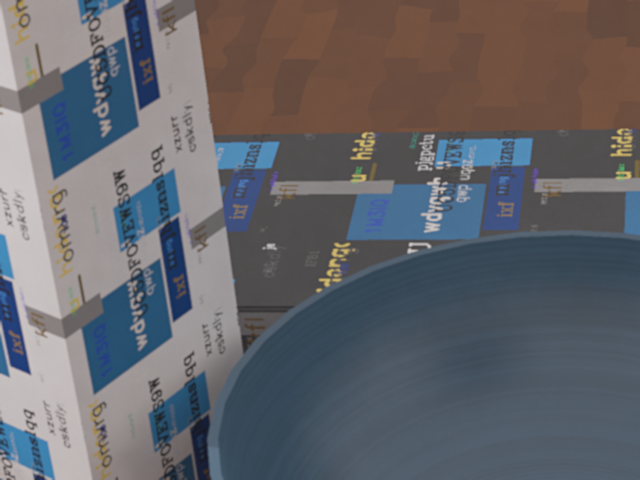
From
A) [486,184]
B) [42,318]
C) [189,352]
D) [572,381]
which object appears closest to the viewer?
[42,318]

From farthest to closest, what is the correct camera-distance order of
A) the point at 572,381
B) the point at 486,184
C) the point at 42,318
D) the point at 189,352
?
the point at 486,184 > the point at 572,381 > the point at 189,352 > the point at 42,318

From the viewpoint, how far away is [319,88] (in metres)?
0.905

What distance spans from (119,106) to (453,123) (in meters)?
0.324

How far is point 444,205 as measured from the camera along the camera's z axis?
760 mm

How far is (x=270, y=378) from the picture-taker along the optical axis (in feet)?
2.057

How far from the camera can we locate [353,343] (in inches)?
25.68

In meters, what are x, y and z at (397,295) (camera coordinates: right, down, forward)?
(0.025, 0.018, 0.658)

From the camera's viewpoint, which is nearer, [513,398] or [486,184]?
[513,398]

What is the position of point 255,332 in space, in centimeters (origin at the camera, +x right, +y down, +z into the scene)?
(-2.3, 3.2, 71.9)

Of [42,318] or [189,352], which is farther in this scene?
[189,352]

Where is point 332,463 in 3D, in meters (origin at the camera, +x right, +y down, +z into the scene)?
(0.004, 0.069, 0.637)

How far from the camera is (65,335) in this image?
569 mm

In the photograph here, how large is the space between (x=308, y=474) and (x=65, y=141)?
0.142 metres

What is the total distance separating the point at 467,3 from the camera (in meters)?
0.965

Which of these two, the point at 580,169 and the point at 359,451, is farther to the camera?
the point at 580,169

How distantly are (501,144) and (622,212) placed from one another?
2.75 inches

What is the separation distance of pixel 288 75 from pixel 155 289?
0.337 m

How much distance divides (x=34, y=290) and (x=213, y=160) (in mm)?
69

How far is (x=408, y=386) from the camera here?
25.99 inches

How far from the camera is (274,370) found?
62.9 cm

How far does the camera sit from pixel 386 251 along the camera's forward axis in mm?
736

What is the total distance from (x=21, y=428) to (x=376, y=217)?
0.196 metres
